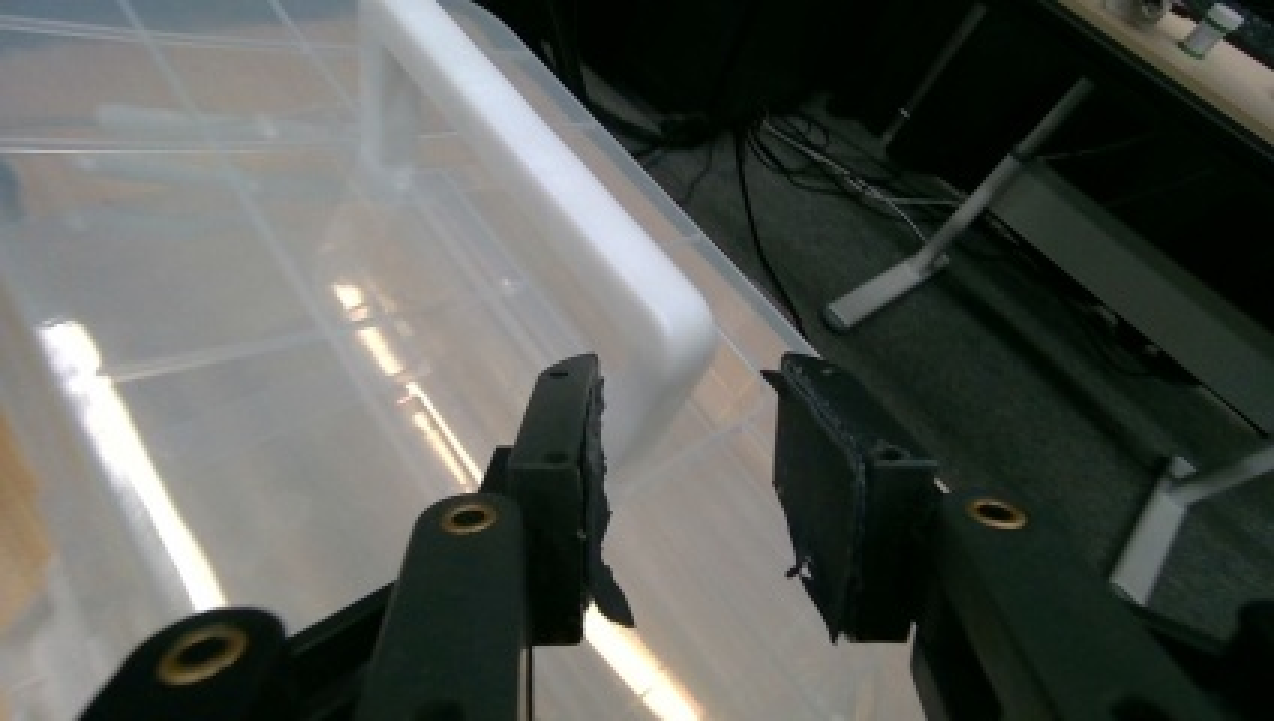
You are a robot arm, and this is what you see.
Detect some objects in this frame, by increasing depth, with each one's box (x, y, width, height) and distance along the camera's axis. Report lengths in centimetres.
desk with metal legs: [823, 0, 451, 604], 84.5 cm
black cable: [586, 99, 78, 48], 166.2 cm

